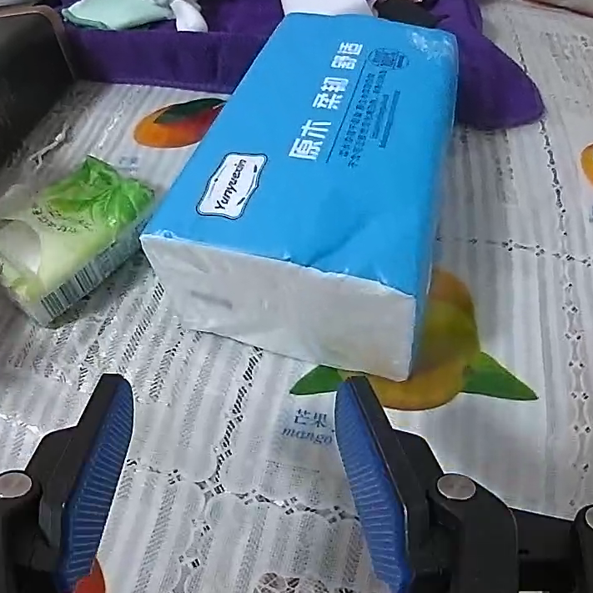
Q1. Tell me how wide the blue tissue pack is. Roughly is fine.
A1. About 3 inches

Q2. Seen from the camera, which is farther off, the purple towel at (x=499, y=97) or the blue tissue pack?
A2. The purple towel

